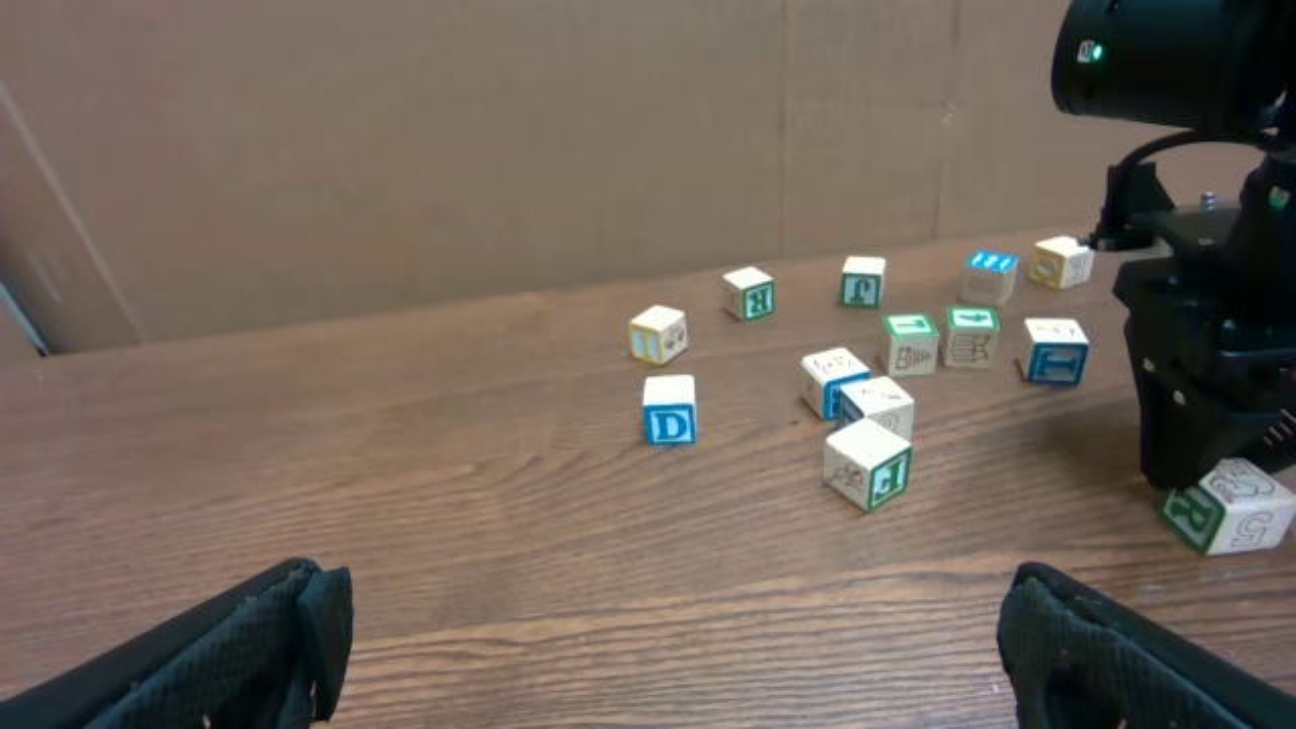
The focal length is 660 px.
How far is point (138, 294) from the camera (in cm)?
64.0
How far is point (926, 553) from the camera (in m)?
0.300
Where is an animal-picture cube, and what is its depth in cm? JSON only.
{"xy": [659, 331], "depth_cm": 46.0}
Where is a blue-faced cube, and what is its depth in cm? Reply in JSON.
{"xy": [669, 391], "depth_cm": 38.6}
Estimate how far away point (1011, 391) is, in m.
0.397
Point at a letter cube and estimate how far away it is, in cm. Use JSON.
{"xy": [1230, 515], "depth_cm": 26.7}
